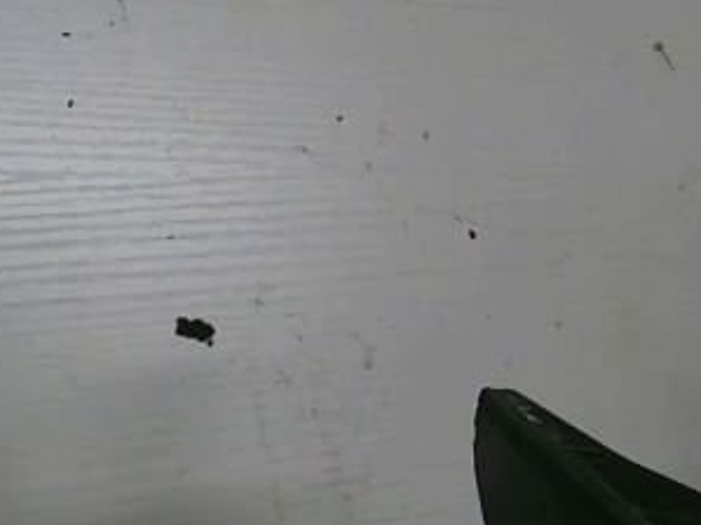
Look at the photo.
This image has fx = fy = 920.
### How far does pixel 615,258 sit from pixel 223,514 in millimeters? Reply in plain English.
About 141 millimetres apart.

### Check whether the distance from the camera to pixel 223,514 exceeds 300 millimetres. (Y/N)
N

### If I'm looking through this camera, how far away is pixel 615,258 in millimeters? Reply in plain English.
About 287 millimetres.

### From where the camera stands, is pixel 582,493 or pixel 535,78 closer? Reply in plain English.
Closer: pixel 582,493

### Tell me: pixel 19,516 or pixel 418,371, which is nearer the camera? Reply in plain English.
Looks like pixel 19,516.

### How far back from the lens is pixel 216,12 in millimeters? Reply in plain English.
It's roughly 248 millimetres from the lens.

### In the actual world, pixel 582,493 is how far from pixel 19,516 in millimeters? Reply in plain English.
Estimated: 154 millimetres.

